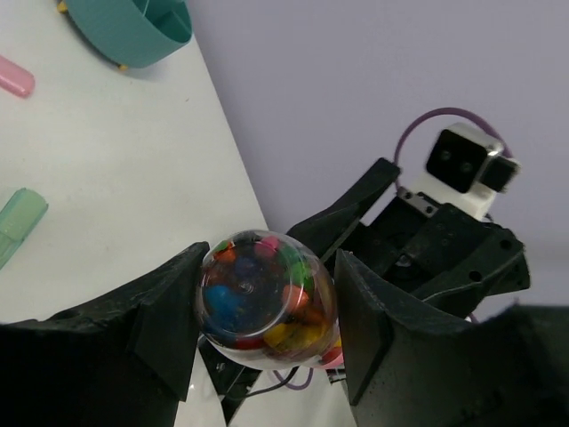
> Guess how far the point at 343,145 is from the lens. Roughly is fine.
Around 28 inches.
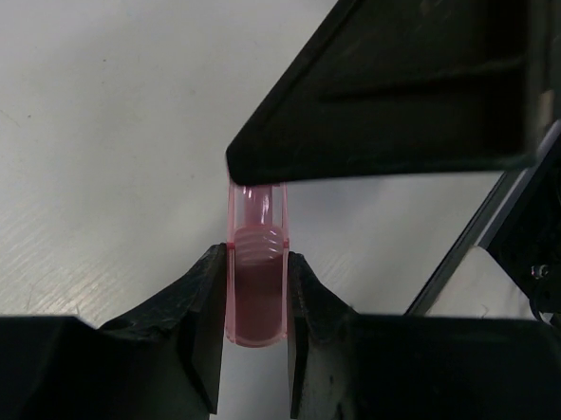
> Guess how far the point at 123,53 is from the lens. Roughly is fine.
Around 8 inches.
